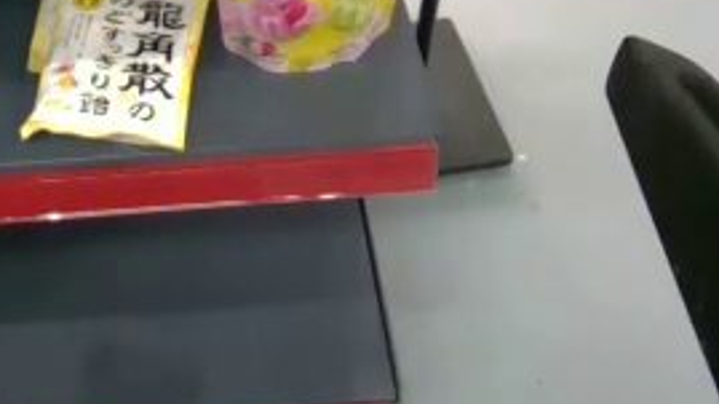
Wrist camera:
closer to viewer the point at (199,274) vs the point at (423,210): the point at (199,274)
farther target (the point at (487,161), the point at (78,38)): the point at (487,161)
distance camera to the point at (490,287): 4 ft
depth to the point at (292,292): 4 ft
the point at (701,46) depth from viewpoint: 5 ft
